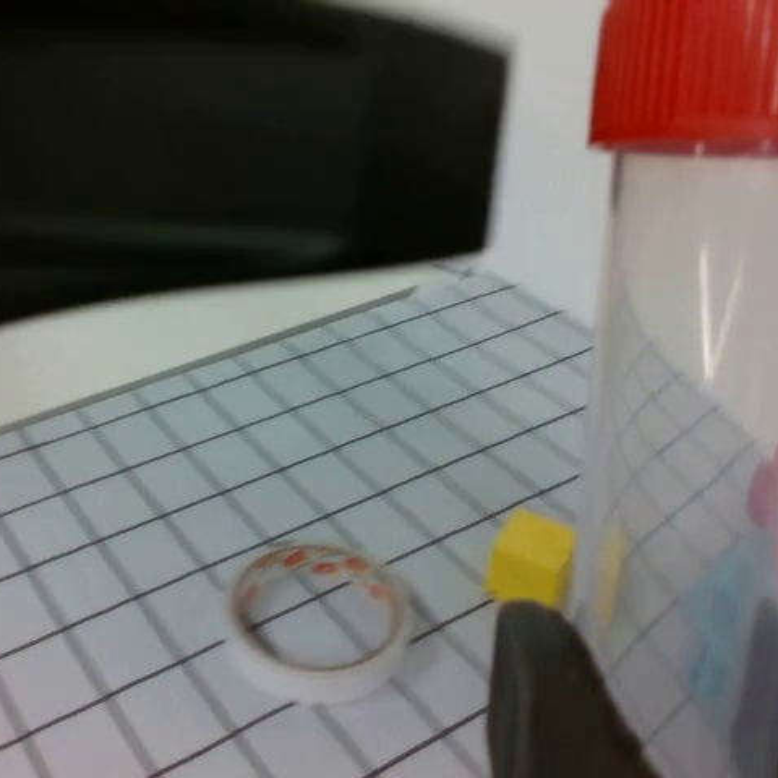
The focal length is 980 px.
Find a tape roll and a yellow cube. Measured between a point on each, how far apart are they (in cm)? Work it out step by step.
Tape roll: at (286, 679), depth ≈ 44.7 cm
Yellow cube: at (530, 558), depth ≈ 48.0 cm
Difference in the image plane ≈ 13.0 cm
Depth difference = 48.0 - 44.7 = 3.3 cm
Distance = sqrt(difference in the image plane^2 + depth difference^2) = sqrt(13.0^2 + 3.3^2) = 13.4 cm
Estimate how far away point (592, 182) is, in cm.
67.7
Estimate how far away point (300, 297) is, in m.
0.738
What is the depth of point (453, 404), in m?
0.632
